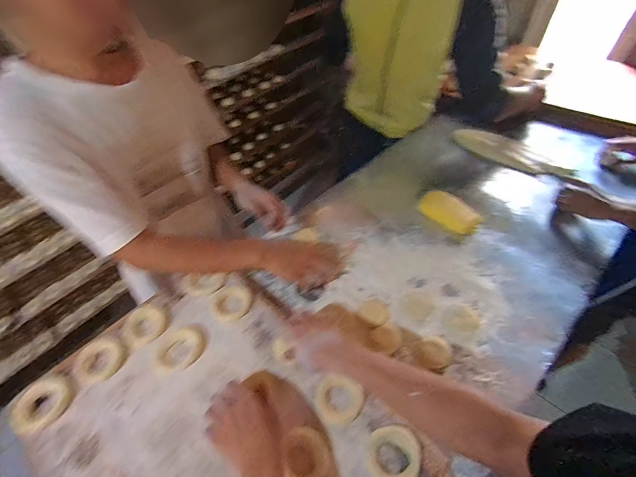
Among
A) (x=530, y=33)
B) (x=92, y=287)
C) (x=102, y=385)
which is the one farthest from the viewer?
(x=92, y=287)

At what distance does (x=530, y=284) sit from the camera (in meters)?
0.682

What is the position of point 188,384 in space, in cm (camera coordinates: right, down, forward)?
(-23.0, 25.9, 55.8)

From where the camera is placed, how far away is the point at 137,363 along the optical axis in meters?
0.580

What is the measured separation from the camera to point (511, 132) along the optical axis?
1.155 metres

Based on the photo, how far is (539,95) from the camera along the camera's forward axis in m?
1.040

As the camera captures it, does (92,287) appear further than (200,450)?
Yes

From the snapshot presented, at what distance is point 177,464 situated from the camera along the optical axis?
0.480m

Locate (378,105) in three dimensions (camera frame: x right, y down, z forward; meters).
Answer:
(0.214, -0.465, 1.102)

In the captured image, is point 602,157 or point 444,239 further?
point 602,157

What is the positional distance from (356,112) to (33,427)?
1234mm

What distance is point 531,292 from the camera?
0.672 meters

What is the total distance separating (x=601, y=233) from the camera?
0.739 metres

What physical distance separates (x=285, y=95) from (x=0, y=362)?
1.696 metres

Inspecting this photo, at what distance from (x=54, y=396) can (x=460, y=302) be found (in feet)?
2.551

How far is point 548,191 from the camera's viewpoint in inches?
32.79

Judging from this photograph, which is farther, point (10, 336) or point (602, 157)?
point (10, 336)

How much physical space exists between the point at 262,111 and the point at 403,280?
4.198 feet

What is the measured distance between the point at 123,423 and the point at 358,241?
0.582 metres

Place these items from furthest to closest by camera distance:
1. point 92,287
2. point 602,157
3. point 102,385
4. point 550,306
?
1. point 92,287
2. point 602,157
3. point 550,306
4. point 102,385

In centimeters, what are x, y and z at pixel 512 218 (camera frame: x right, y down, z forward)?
(50.2, -5.1, 81.2)

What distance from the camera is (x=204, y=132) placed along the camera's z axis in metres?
0.768

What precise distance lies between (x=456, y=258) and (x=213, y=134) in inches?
26.60
